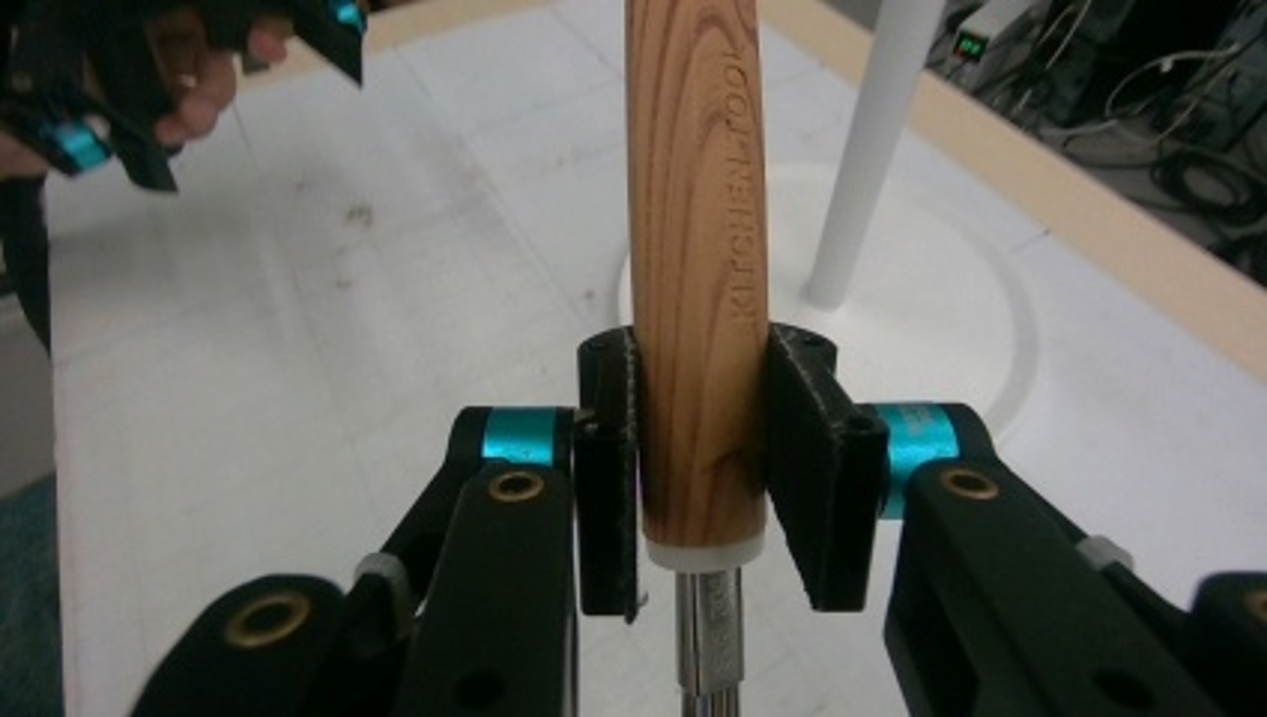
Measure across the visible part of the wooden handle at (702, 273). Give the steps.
Physical span ≈ 2.1 cm
Edges: (631, 275), (765, 272)
Span in the image = √((765 - 631)² + (275 - 272)²) = 134 px
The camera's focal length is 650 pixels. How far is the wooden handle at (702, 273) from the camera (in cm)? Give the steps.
Distance from the camera = focal length × physical span / span in the image = 650 × 2.1 / 134 = 10.2 cm
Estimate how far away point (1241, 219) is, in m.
1.26
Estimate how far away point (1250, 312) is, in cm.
32.8
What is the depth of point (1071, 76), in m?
1.37
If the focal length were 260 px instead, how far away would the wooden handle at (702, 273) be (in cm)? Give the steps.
Distance from the camera = focal length × physical span / span in the image = 260 × 2.1 / 134 = 4.1 cm
